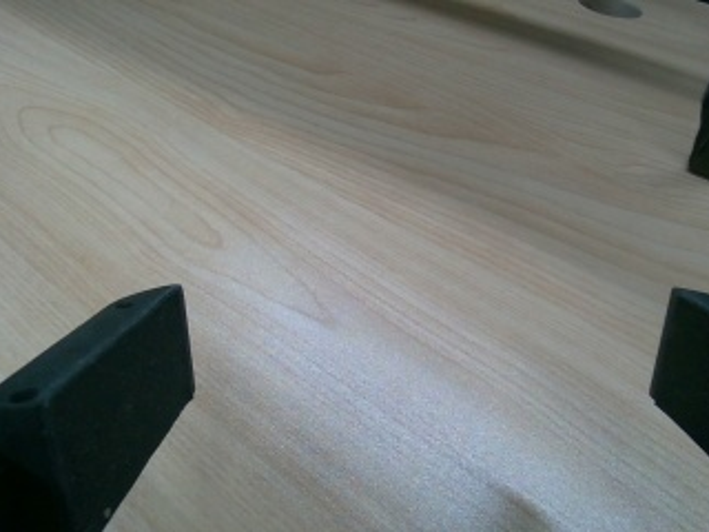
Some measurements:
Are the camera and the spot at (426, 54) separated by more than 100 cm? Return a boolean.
False

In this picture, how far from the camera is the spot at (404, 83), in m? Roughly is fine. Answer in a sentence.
The z-distance from the camera to the spot at (404, 83) is 0.37 m.

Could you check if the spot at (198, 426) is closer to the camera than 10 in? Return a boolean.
True

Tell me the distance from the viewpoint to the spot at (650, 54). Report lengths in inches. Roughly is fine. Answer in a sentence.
Looking through the camera, the spot at (650, 54) is about 18 in away.

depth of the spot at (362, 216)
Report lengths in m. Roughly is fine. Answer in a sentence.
In camera coordinates, the spot at (362, 216) has a depth of 0.26 m.

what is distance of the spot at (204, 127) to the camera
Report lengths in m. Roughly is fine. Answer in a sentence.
The camera is separated from the spot at (204, 127) by 0.31 m.

